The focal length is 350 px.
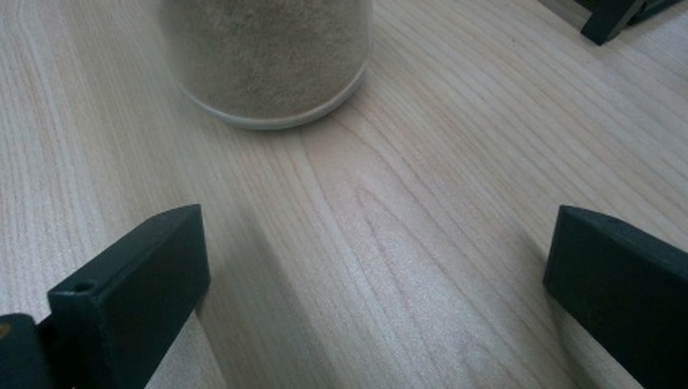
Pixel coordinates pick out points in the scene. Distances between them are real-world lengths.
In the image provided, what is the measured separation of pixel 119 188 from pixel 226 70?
65mm

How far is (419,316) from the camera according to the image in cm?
11.5

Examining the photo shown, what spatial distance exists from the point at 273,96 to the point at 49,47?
0.446 feet

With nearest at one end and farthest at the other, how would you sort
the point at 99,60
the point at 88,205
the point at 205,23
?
the point at 205,23 → the point at 88,205 → the point at 99,60

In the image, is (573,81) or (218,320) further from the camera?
(573,81)

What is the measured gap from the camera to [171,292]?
7.5 centimetres

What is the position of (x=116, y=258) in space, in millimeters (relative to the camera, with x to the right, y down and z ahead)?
(-42, 12, 64)

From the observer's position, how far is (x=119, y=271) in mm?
61

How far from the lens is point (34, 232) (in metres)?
0.13

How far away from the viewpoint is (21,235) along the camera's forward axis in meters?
0.13

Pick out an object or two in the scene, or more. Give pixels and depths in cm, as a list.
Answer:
- powder jar [268, 60]: 11.9 cm

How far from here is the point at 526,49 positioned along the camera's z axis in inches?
6.89

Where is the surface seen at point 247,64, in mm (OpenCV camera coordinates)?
(-32, -44, 119)

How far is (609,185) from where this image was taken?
0.14 meters

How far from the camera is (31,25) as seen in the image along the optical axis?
18.5cm

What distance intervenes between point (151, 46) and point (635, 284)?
0.688 ft

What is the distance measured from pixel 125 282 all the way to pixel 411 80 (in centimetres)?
14.3

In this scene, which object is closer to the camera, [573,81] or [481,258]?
[481,258]
